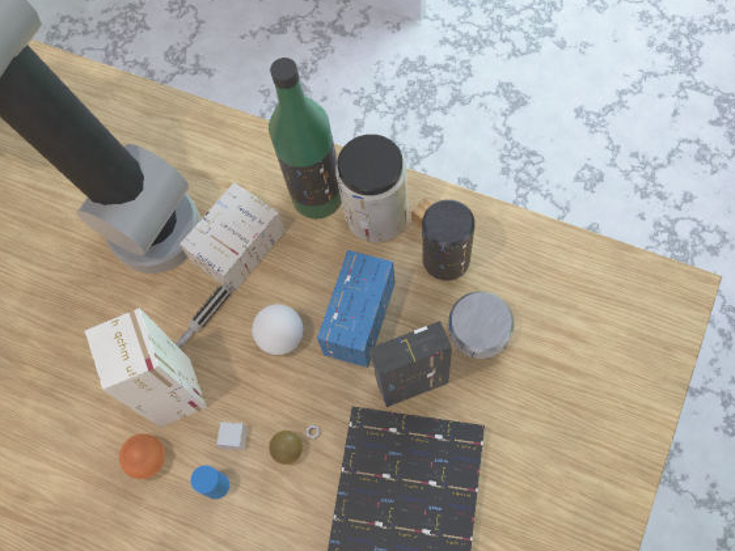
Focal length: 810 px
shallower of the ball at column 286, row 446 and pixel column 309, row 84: ball at column 286, row 446
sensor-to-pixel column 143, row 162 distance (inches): 41
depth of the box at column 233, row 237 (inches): 43
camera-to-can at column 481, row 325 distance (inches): 41
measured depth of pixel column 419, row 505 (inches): 38
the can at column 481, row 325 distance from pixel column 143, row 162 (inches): 19
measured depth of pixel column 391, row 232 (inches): 44
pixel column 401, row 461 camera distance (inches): 39
